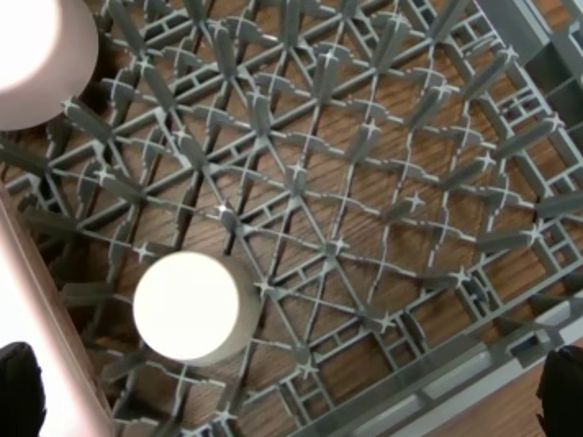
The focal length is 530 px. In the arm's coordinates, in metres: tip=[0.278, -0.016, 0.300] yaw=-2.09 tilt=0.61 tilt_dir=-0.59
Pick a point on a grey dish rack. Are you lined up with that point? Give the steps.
Grey dish rack: at (447, 215)
Where the gripper would land, going straight down: (274, 302)
Error right in the picture ≈ 0.129 m
Error up in the picture ≈ 0.065 m
Picture right, in the arm's axes = (cos(yaw), sin(yaw)) = (cos(-2.09), sin(-2.09)) = (-0.496, -0.868)
Picture up, in the arm's axes = (-sin(yaw), cos(yaw)) = (0.868, -0.496)
Move = error right × picture right + error up × picture up = 0.129 × (-0.496, -0.868) + 0.065 × (0.868, -0.496) = (-0.008, -0.144) m
Target = tip + move = (0.278, -0.016) + (-0.008, -0.144) = (0.270, -0.160) m
Distance to move = √((-0.008)² + (-0.144)²) = 0.144 m
Lined up (within 0.02 m)? 0.144 ≥ 0.02, so no
